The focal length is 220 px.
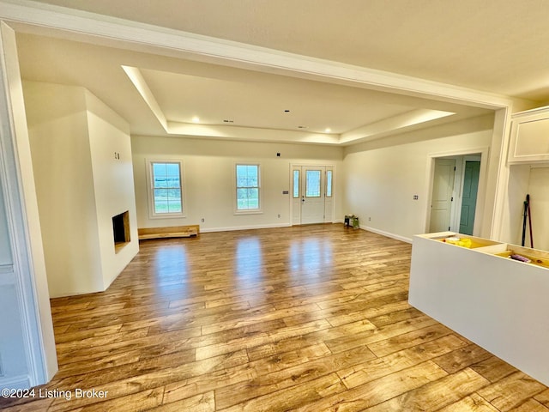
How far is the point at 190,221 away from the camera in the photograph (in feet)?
20.7

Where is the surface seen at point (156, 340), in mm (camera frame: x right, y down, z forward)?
(-1134, 1290, 2133)

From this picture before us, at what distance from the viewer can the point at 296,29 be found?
6.05 ft

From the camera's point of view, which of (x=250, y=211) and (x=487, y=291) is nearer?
(x=487, y=291)

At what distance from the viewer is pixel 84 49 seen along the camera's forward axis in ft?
6.37

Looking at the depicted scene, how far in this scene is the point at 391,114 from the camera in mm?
4855

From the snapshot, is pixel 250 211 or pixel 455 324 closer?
pixel 455 324

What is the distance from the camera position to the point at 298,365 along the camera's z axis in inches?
72.4

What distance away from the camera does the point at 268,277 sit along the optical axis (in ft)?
11.5

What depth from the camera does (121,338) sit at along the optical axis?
2.16 m

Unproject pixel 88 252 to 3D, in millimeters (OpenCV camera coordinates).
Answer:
(-2460, 619, 2939)

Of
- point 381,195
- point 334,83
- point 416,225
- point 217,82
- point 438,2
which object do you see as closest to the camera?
point 438,2

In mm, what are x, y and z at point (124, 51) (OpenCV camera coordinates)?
(-1341, -1387, 1988)

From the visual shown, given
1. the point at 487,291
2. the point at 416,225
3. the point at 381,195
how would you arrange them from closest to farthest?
1. the point at 487,291
2. the point at 416,225
3. the point at 381,195

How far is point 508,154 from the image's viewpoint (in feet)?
11.0

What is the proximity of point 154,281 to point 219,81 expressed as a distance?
122 inches

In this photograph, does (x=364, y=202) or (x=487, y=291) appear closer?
(x=487, y=291)

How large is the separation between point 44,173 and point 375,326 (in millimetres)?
4173

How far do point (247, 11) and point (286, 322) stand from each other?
2.82m

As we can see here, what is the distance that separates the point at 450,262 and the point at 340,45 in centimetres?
243

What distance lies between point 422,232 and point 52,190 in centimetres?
661

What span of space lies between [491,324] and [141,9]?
3855 mm

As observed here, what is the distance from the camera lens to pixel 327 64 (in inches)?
91.0
